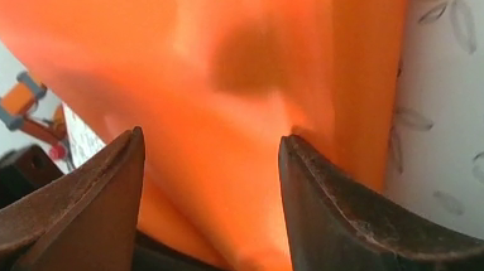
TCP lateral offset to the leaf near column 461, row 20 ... right by 0.05m
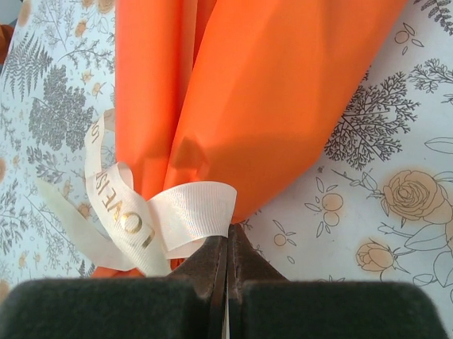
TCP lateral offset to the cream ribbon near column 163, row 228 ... left by 0.03m
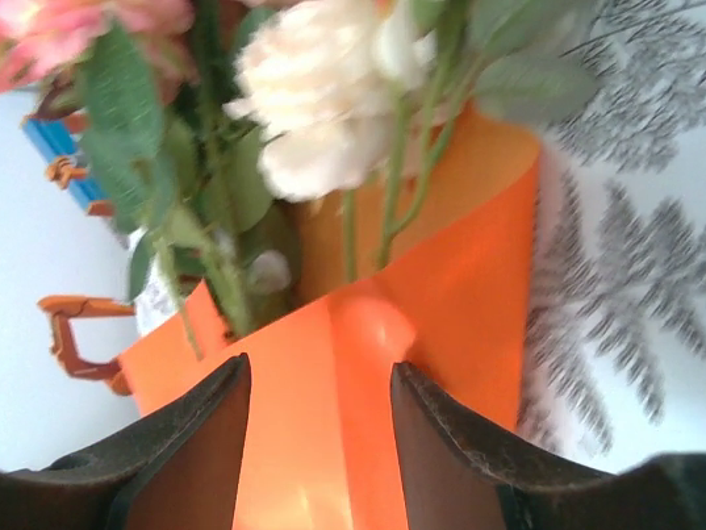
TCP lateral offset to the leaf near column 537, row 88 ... right by 0.06m
